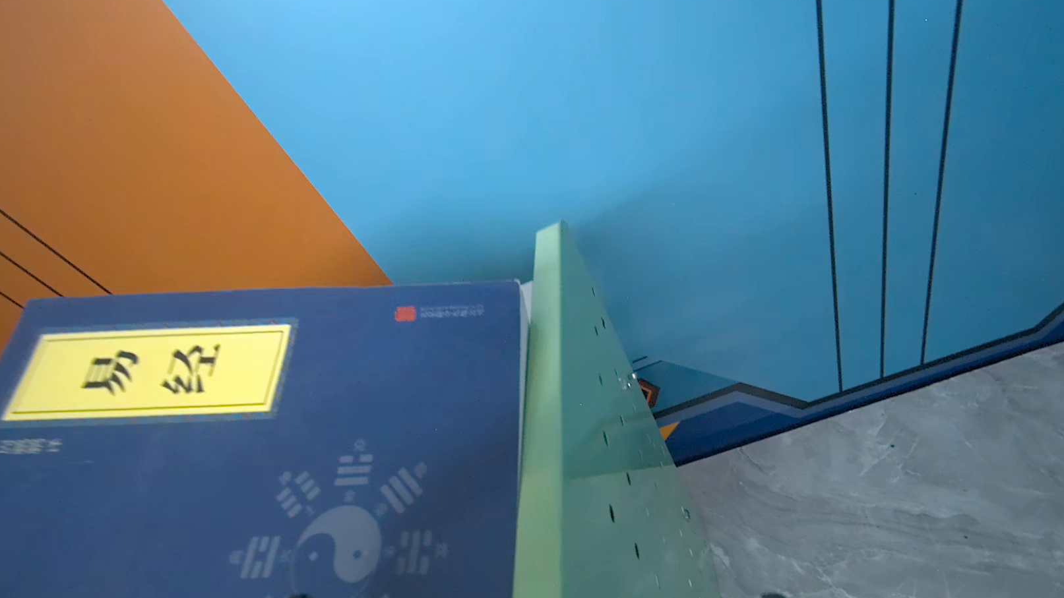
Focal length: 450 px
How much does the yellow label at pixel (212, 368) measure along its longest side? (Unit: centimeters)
10 cm.

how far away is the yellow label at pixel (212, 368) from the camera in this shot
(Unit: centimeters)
Around 16 cm.

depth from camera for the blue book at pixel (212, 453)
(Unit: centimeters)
Approximately 14 cm.

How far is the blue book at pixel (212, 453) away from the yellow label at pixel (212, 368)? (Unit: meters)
It comes to 0.03 m.

